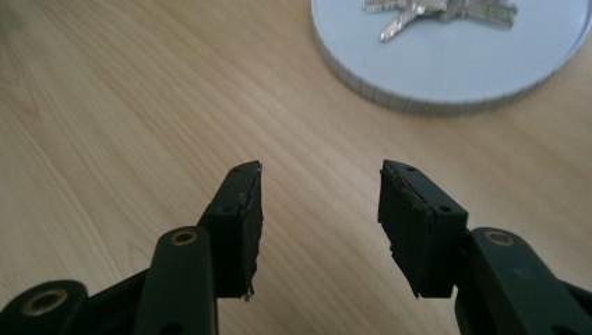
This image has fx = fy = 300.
Along the camera's viewing axis, the surface at 217,48 is 22.6cm out.
Between the surface at 566,261 and the surface at 211,117, the nearer to the camera turns out to be the surface at 566,261.
Of the two, the surface at 35,60 and the surface at 567,31, the farther is the surface at 35,60.
The camera's distance to the surface at 23,14 comes out to 27.7cm.
Going straight from the surface at 566,261 to the surface at 35,60 covers 39.3cm.
The range from the camera to the surface at 224,204 is 7.5cm.
The distance separating the surface at 567,31 and the surface at 224,204 is roughly 22.1cm.
Measured in 3D, the distance from the surface at 23,14 to the surface at 211,117 is 23.0cm.
